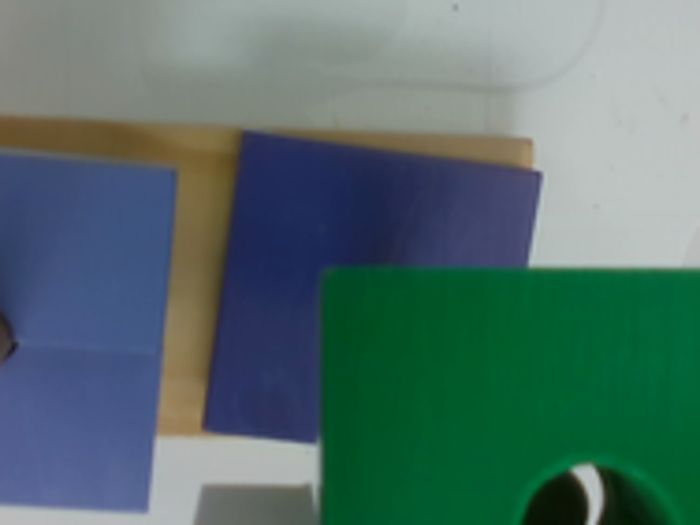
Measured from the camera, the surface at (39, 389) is 24 centimeters away.
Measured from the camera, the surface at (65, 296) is 23 centimeters away.
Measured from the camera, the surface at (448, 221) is 30 centimeters away.
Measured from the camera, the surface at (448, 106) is 33 centimeters away.
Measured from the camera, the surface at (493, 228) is 30 centimeters away.
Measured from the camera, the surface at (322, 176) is 29 centimeters away.
